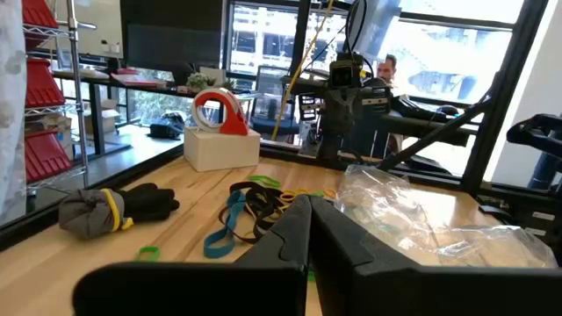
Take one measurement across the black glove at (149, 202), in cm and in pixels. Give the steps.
True span ≈ 7.3 cm
Opposite edges: (125, 209), (174, 196)
Span in the image = √((174 - 125)² + (209 - 196)²) = 51 px
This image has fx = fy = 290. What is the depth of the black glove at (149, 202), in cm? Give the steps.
Depth = focal length × true span / span in the image = 290 × 7.3 / 51 = 41.5 cm
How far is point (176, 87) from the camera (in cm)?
230.9
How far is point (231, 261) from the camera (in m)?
0.359
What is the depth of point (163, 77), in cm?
303.4
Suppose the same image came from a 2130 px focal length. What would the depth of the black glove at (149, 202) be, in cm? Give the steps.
Depth = focal length × true span / span in the image = 2130 × 7.3 / 51 = 304.9 cm
